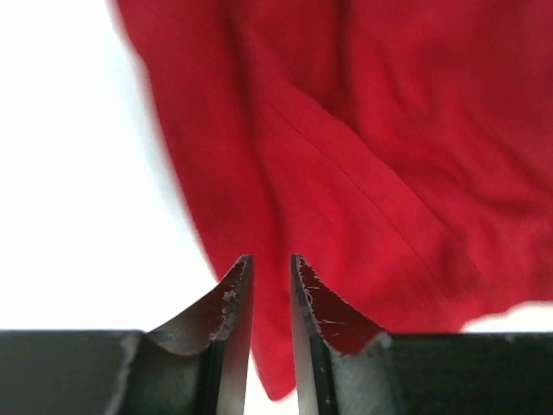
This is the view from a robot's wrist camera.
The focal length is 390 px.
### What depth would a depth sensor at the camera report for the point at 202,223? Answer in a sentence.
The point at 202,223 sits about 19.9 centimetres away.

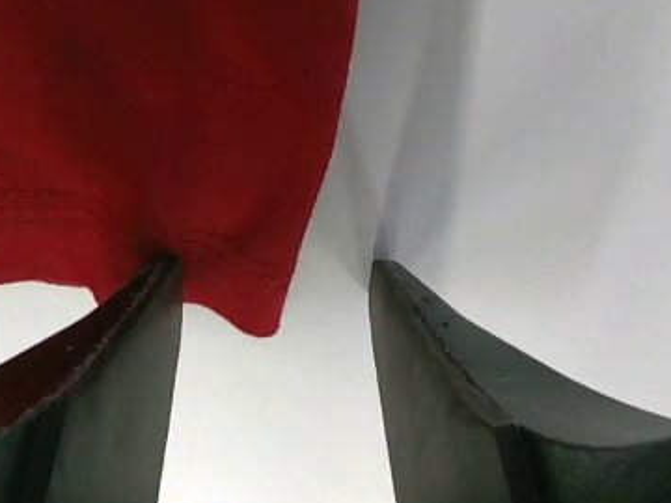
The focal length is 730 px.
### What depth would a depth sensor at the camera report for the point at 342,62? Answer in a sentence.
The point at 342,62 sits about 11.3 centimetres away.

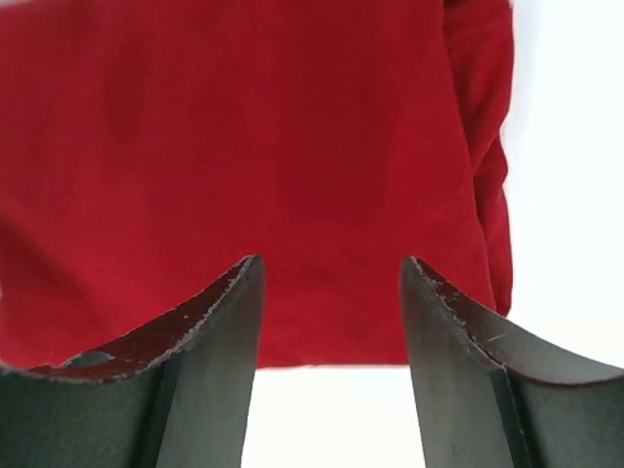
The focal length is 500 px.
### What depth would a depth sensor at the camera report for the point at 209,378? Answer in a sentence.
The point at 209,378 sits about 9.0 centimetres away.

